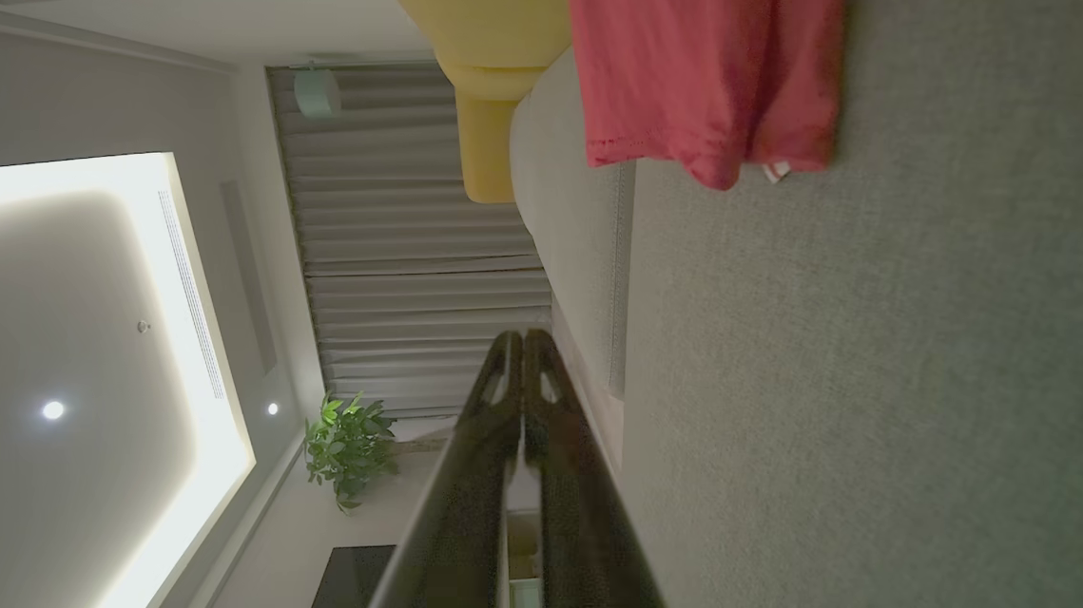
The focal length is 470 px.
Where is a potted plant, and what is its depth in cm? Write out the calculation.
Location: (348, 446)
Edge pixels: (346, 402), (356, 505)
Apparent size = sqrt((356 - 346)**2 + (505 - 402)**2) = 103 px
Actual size ~ 75.2 cm
Depth = focal length * actual size / apparent size = 470 * 75.2 / 103 = 343.1 cm
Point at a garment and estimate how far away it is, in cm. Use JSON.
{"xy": [690, 42], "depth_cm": 18.0}
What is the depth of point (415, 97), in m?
3.411
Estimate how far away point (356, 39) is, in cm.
247.4
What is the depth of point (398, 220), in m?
3.713
